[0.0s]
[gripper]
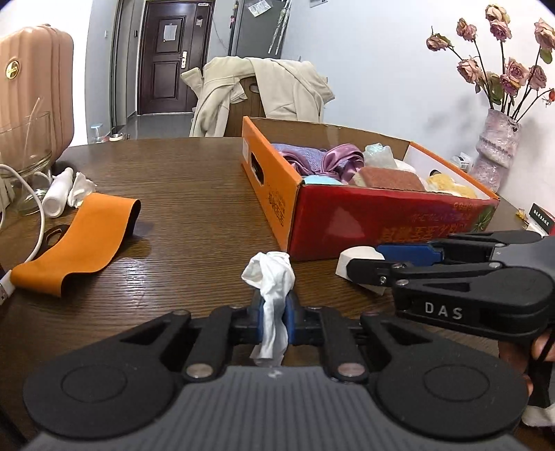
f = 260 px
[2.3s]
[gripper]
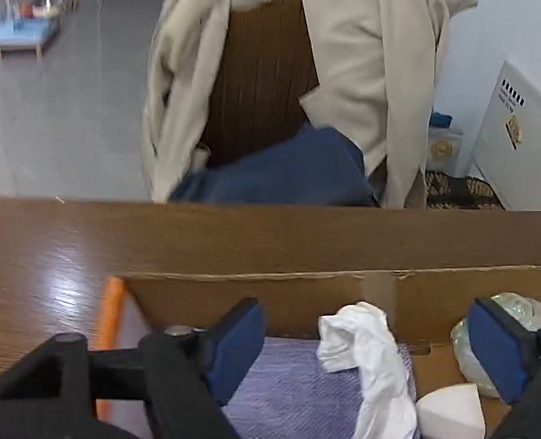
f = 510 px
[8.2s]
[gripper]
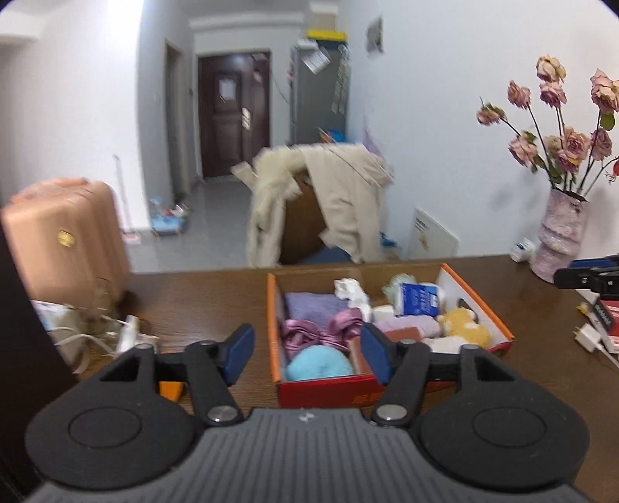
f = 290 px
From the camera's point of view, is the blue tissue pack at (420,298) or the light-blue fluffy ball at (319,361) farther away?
The blue tissue pack.
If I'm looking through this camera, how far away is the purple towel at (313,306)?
~44.6cm.
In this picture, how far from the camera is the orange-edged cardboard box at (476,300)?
~40.4cm.
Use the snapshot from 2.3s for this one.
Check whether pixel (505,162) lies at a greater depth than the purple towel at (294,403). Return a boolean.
True
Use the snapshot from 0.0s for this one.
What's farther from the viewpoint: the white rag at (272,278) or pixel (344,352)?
The white rag at (272,278).
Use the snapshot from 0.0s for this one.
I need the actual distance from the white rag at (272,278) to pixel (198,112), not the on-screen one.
~89.6cm.
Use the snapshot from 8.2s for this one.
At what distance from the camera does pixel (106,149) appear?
~202.8cm.
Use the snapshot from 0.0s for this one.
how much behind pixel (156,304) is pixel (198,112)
~69.6cm.
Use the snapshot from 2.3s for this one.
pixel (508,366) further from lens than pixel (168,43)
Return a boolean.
False
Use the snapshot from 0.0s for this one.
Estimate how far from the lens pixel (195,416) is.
~4.3cm.
